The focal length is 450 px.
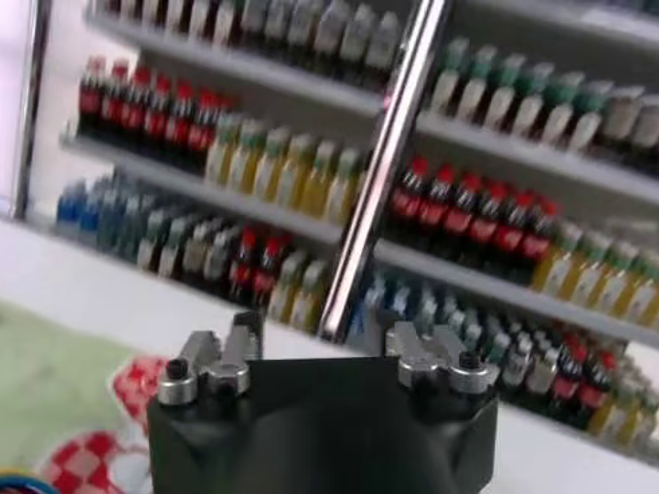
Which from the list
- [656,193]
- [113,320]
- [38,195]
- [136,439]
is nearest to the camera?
[136,439]

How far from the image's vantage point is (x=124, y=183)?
1.552 m

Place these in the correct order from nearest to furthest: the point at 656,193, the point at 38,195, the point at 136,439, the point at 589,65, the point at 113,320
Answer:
the point at 136,439 → the point at 113,320 → the point at 656,193 → the point at 589,65 → the point at 38,195

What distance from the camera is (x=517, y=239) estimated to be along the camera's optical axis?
1175 mm

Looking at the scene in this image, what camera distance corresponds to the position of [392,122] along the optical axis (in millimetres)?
1065

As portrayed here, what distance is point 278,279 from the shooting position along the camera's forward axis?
4.289 feet

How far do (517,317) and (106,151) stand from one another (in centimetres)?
134.0

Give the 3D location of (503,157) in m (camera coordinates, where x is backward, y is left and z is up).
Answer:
(-1.394, -0.544, 0.278)

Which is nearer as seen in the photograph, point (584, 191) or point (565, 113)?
point (565, 113)

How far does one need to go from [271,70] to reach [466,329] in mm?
877

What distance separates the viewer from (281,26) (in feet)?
3.910

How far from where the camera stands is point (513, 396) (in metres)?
1.239

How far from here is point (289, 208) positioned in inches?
49.68

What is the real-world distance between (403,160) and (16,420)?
1.026 meters

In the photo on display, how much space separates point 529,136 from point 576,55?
36.2cm

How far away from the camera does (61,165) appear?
1542 millimetres

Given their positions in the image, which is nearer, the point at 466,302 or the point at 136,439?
the point at 136,439

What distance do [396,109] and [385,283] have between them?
0.543m

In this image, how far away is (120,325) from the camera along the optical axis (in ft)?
1.175

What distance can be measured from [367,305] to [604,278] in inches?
24.48

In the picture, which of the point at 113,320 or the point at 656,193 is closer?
the point at 113,320

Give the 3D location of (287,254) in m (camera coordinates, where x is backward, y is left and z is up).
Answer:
(-1.357, 0.127, -0.023)

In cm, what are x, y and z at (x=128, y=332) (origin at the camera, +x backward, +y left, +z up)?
(-35.3, 16.2, -6.8)
